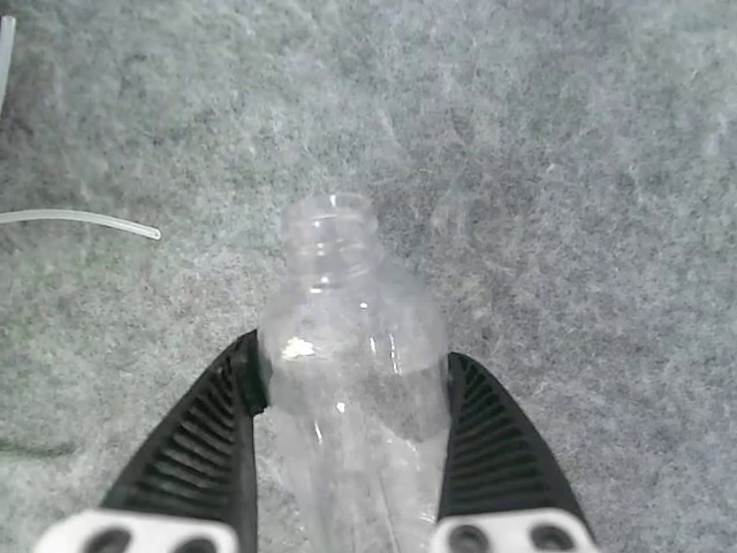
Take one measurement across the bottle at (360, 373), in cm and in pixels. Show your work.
Physical size ≈ 4.3 cm
Edges: (262, 378), (445, 370)
Size in pixels = √((445 - 262)² + (378 - 370)²) = 183 px
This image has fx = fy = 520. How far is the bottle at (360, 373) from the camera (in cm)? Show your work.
Depth = focal length × physical size / size in pixels = 520 × 4.3 / 183 = 12.2 cm
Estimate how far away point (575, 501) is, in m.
0.082
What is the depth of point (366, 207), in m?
0.175
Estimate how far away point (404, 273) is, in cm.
17.6
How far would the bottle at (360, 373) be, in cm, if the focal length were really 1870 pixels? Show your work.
Depth = focal length × physical size / size in pixels = 1870 × 4.3 / 183 = 43.9 cm
